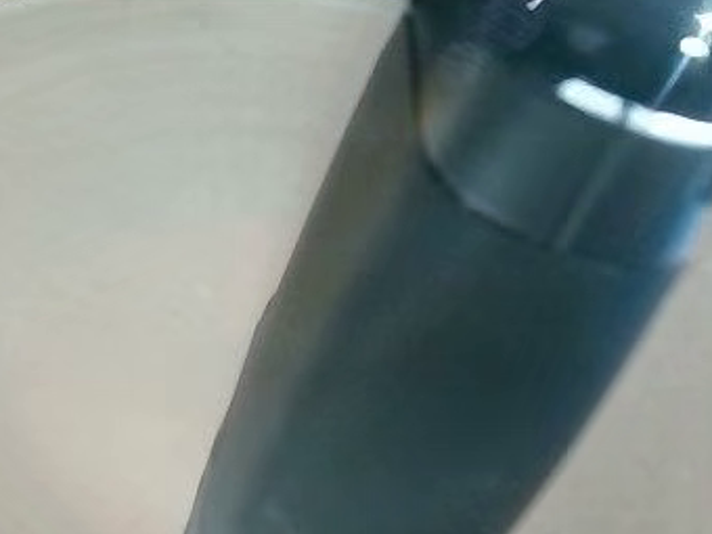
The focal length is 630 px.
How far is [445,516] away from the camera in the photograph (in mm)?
67

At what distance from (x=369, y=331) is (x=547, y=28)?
0.03 meters

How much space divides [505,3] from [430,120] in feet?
0.03

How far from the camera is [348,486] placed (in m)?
0.07

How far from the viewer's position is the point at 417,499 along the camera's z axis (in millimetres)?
66

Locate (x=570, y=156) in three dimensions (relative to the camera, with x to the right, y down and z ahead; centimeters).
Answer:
(1.6, -0.8, 4.7)

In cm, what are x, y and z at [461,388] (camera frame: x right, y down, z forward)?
(0.9, 1.1, 5.8)

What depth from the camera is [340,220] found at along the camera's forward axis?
0.05 meters

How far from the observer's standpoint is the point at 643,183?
4.9 centimetres

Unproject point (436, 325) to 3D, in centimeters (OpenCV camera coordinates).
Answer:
(0.7, 0.5, 5.5)

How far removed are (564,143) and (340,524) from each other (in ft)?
0.15

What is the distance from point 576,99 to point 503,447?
33 mm

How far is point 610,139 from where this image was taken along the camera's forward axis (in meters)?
0.05

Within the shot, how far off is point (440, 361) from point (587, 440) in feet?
0.15

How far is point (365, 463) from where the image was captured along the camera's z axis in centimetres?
6.4

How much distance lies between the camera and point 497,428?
2.40 inches

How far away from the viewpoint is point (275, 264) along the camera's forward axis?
84 mm

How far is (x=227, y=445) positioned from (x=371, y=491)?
1.6cm
